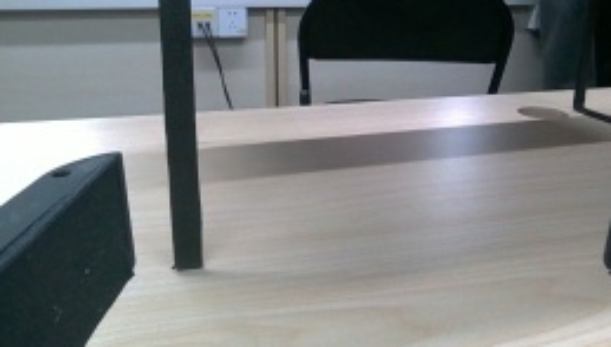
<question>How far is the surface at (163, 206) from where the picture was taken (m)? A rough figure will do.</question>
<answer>0.34 m</answer>
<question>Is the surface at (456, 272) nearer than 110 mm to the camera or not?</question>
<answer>nope</answer>
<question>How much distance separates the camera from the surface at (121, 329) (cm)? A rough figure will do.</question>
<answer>23 cm</answer>
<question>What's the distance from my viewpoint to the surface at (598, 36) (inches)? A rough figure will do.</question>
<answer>55 in</answer>
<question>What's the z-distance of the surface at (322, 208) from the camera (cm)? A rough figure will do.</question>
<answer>34 cm</answer>
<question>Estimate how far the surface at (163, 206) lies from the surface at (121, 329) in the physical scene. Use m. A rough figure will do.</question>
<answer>0.12 m</answer>
